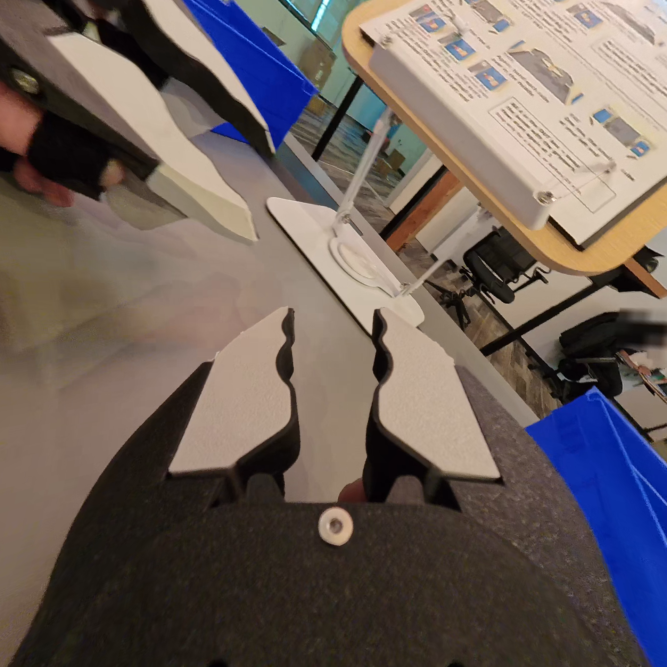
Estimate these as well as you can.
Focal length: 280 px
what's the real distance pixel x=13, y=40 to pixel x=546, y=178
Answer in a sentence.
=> It's about 0.312 m.
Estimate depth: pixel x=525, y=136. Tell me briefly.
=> Estimated at 0.242 m.
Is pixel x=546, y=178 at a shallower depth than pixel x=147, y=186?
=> No
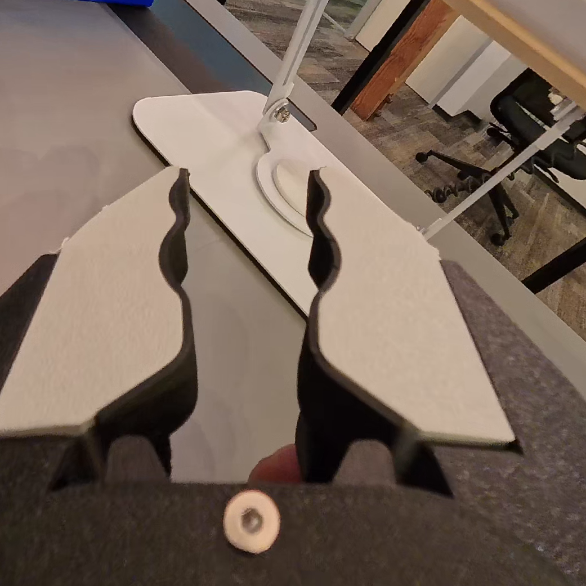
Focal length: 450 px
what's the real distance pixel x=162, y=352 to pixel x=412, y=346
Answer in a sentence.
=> It's about 0.040 m.
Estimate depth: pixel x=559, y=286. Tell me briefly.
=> Estimated at 2.690 m.
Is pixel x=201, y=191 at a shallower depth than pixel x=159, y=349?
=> No
